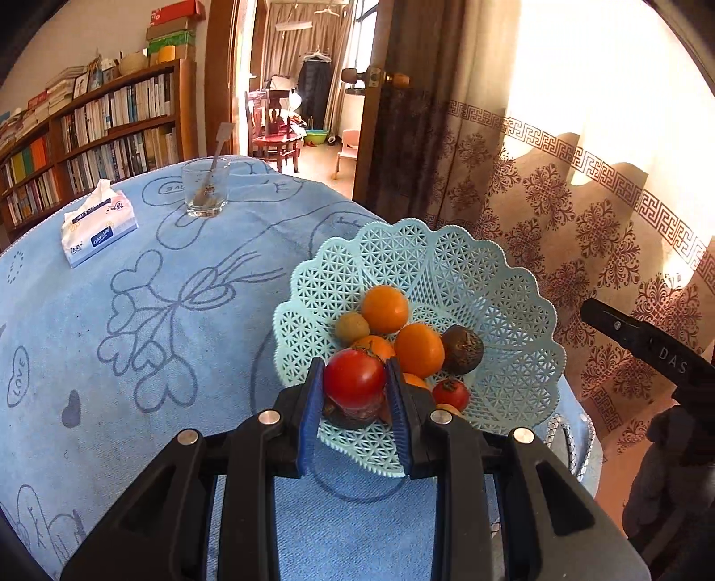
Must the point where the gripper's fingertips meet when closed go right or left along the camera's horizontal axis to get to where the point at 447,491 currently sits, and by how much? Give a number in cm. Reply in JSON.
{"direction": "right", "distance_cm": 2.1}

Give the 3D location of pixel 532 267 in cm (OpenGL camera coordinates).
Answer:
(40.2, 6.1, -52.8)

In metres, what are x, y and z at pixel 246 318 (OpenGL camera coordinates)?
(-0.095, -0.021, -0.230)

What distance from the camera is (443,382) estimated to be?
0.574ft

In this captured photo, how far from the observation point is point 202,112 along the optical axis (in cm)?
96.6

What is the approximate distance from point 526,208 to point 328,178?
7.885 feet

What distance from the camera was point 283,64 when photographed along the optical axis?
132.25 inches

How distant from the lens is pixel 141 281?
23.6cm

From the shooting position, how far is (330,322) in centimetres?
22.1

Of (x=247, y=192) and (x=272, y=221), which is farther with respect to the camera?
(x=247, y=192)

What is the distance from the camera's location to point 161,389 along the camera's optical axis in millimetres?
166

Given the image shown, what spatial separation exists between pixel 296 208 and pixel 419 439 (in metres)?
0.35

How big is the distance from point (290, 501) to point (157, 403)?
123mm

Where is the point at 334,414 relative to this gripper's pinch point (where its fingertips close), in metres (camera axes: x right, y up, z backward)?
(-0.011, -0.033, -0.013)

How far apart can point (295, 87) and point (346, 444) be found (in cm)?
492.2

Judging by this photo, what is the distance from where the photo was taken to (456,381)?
17.5 centimetres

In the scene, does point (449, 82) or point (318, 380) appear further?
point (449, 82)

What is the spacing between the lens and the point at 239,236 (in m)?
0.31

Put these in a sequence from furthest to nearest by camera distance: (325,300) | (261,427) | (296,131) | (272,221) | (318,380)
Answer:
1. (296,131)
2. (272,221)
3. (325,300)
4. (318,380)
5. (261,427)

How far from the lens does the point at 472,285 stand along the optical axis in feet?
0.79

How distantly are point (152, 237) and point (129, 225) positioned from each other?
0.06 m

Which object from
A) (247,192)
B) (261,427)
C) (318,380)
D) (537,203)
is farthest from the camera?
(537,203)

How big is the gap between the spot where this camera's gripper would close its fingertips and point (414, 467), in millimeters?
72

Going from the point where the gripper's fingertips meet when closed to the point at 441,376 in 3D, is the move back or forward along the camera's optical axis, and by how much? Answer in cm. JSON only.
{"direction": "forward", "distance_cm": 7.4}

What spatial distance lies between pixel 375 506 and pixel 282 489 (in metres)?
0.06

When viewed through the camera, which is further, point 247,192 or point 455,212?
point 455,212

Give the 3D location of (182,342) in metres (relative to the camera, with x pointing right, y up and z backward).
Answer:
(-0.148, -0.041, -0.200)
